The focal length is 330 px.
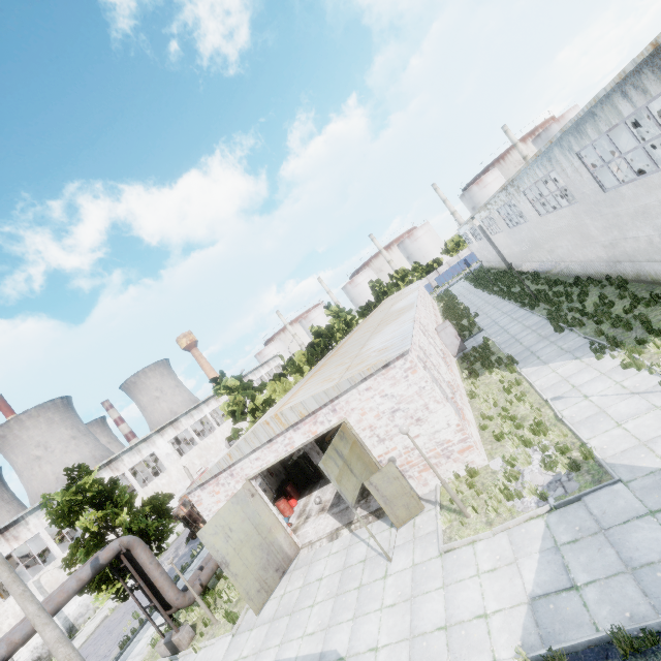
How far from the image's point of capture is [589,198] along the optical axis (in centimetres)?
1527

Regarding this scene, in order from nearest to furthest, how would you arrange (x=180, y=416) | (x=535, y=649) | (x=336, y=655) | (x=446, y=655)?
(x=535, y=649) < (x=446, y=655) < (x=336, y=655) < (x=180, y=416)

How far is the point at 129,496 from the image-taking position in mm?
18062

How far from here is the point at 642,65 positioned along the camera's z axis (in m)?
8.91

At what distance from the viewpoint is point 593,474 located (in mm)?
8656

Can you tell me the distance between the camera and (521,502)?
9336mm

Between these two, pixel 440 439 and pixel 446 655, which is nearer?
pixel 446 655

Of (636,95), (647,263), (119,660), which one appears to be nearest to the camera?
(636,95)

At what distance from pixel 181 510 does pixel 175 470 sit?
13.8m

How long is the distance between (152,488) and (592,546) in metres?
40.1

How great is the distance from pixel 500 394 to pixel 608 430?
19.4ft

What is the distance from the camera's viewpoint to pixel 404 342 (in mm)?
12758

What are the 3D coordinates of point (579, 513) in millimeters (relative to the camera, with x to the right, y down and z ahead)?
(6014, 4420, 7969)

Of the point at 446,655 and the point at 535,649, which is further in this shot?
the point at 446,655

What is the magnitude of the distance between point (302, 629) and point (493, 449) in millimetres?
8773

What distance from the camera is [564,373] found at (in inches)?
535

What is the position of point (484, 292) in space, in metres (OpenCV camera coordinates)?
(17.88, -4.37, 38.28)

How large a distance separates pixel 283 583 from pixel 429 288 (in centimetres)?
6990

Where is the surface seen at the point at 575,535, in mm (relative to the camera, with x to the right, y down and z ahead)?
(5630, 4706, 7586)

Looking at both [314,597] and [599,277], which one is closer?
[314,597]

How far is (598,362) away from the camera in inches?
500

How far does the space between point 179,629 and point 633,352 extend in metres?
21.3

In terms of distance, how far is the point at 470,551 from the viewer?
29.7 feet
